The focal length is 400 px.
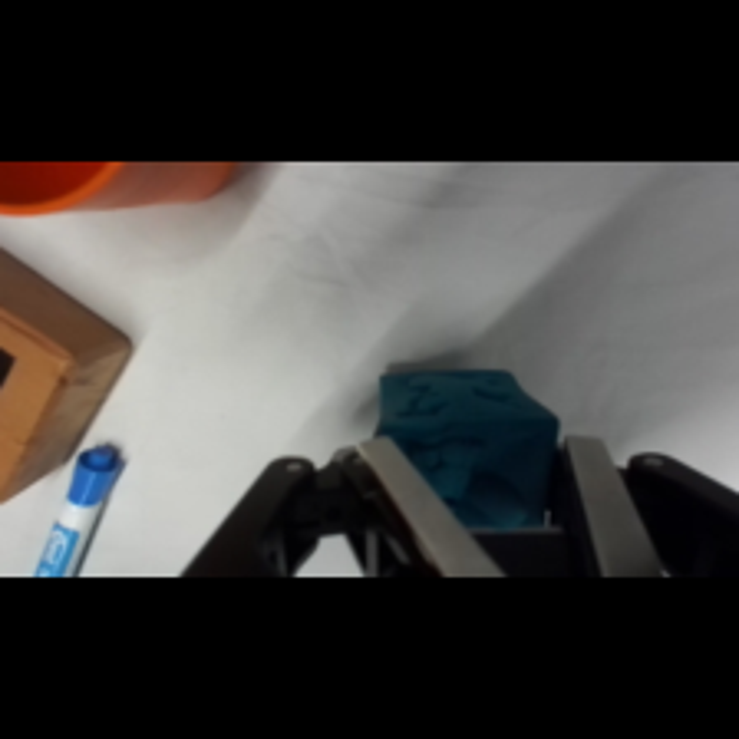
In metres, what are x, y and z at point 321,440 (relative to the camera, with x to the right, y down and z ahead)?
(-0.024, 0.032, 0.195)

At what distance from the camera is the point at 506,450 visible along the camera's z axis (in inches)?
4.85

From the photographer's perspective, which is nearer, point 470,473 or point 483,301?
point 470,473

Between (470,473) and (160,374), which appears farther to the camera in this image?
(160,374)

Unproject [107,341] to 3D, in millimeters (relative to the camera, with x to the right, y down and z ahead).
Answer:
(-117, -15, 176)

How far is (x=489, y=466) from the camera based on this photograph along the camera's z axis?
0.125 meters

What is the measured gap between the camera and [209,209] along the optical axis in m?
0.169

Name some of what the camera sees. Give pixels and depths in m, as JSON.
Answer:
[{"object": "wooden block", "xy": [41, 387], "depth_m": 0.157}, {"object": "teal-blue cube", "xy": [470, 437], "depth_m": 0.123}]

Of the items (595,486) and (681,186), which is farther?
(681,186)

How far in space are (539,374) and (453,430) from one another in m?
0.078

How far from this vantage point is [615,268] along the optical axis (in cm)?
16.6

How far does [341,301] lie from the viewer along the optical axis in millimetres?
176

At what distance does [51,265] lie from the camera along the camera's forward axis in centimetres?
18.0

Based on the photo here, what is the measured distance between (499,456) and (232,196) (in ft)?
0.482

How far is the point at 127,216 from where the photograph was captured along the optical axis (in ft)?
0.565

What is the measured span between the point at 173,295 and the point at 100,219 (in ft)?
0.141

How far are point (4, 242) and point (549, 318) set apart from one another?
0.244 meters

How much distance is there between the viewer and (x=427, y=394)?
0.142 metres
